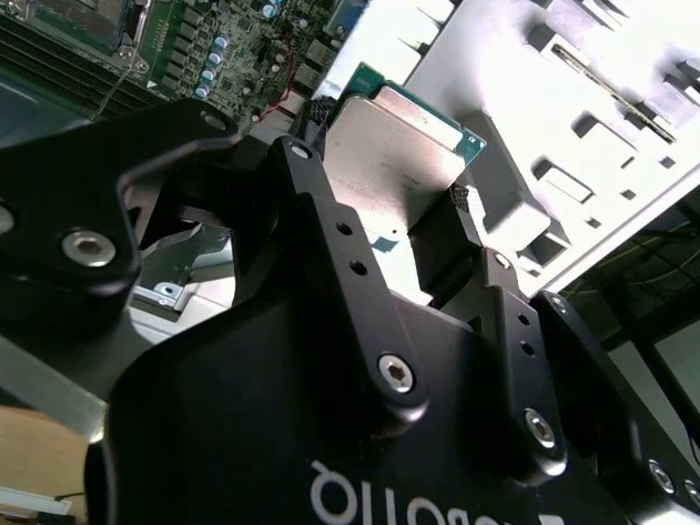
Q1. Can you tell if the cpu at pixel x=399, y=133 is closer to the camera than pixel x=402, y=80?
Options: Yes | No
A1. Yes

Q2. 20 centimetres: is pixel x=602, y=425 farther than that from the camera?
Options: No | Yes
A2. No

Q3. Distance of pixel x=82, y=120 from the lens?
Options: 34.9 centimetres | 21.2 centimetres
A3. 34.9 centimetres

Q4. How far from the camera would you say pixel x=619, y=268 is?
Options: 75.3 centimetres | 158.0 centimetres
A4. 158.0 centimetres

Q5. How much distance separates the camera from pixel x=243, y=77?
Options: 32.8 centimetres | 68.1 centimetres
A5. 32.8 centimetres

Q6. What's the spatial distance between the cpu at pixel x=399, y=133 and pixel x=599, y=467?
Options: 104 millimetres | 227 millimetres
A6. 104 millimetres

